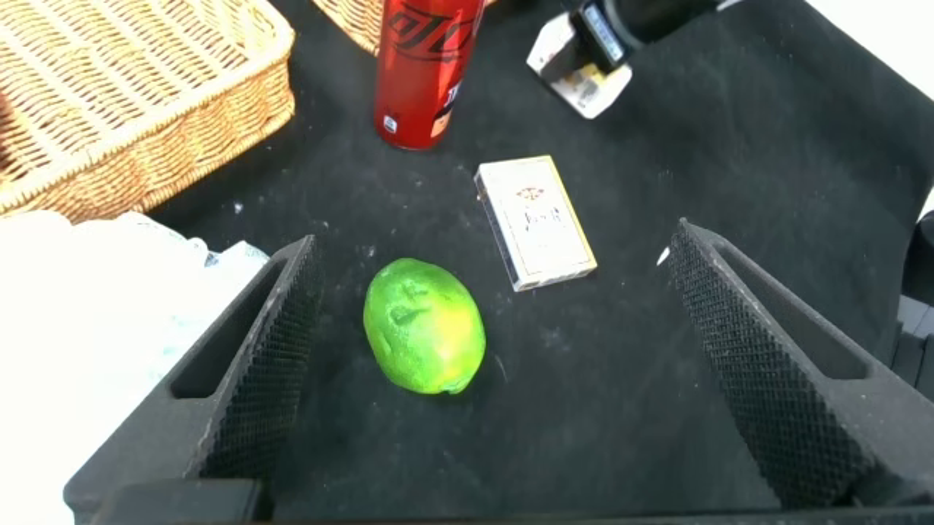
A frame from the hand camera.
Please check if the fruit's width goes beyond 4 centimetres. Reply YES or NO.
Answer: YES
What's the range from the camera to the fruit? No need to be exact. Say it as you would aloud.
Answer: Twenty-five centimetres
